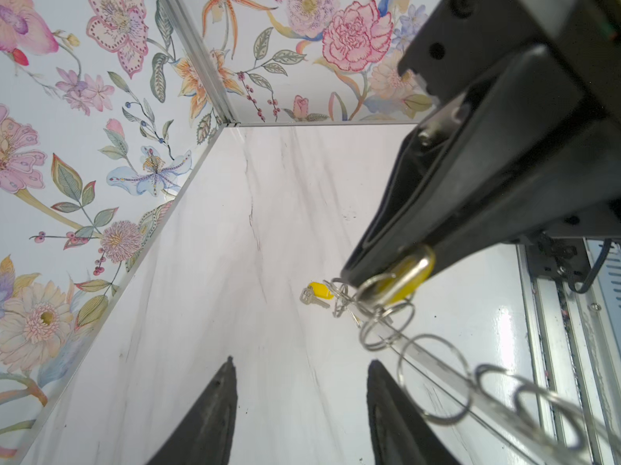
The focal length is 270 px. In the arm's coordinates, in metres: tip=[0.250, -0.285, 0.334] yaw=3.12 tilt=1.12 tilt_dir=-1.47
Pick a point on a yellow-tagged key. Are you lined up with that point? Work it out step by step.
Yellow-tagged key: pixel (320, 289)
Spot straight below the gripper: (359, 420)
Error right in the image ≈ -0.044 m
Error up in the image ≈ 0.176 m
Image right, in the arm's axes = (cos(yaw), sin(yaw)) = (cos(3.12), sin(3.12)) = (-1.000, 0.022)
Image up, in the arm's axes = (-sin(yaw), cos(yaw)) = (-0.022, -1.000)
Move = error right × image right + error up × image up = -0.044 × (-1.000, 0.022) + 0.176 × (-0.022, -1.000) = (0.040, -0.177) m
Goal = tip + move = (0.250, -0.285) + (0.040, -0.177) = (0.290, -0.462) m
Length of the move = √(0.040² + (-0.177)²) = 0.181 m
Lined up (within 0.02 m)? 0.181 ≥ 0.02, so no
